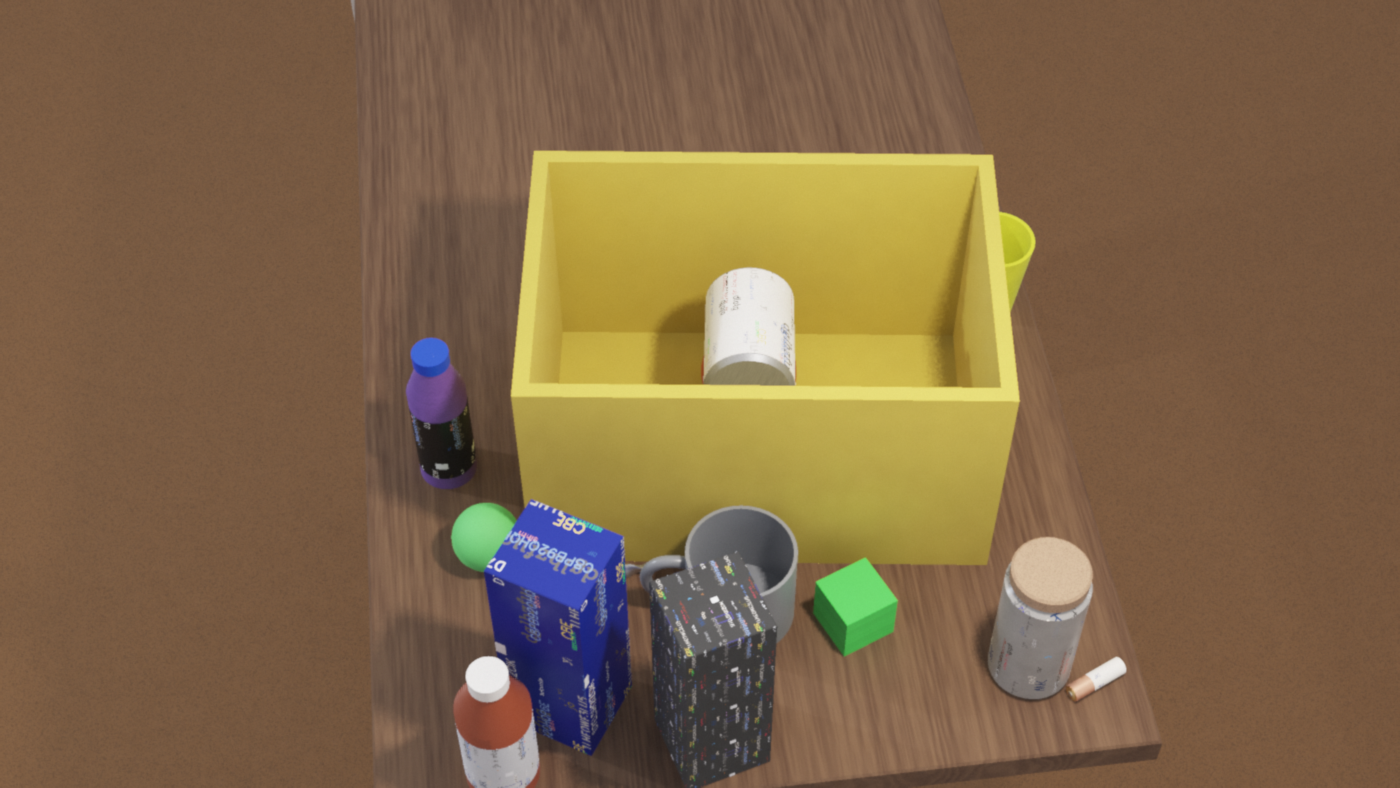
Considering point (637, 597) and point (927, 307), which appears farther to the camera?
point (927, 307)

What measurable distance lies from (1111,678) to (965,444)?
229 mm

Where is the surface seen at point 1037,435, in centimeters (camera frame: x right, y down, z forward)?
(29.5, 3.6, 174.8)

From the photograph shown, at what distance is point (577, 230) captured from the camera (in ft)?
5.622

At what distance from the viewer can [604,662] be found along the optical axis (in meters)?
1.494

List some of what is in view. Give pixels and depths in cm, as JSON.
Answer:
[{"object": "can", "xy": [749, 330], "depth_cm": 160.4}, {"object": "ball", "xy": [481, 534], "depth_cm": 161.9}]

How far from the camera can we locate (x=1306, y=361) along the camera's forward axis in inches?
117.21

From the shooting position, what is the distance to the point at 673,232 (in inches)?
67.47

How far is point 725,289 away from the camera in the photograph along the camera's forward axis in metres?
1.647

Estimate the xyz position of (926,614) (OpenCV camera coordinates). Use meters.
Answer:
(0.185, 0.180, 1.633)

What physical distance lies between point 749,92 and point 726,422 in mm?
601

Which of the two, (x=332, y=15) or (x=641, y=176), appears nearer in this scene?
(x=641, y=176)

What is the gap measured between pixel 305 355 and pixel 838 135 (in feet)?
4.129

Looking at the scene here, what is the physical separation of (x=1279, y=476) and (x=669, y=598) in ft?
5.471

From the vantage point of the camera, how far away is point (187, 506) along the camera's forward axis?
281.7cm

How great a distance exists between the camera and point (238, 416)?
114.83 inches

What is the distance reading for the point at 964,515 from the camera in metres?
1.608

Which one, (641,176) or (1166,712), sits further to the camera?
(1166,712)
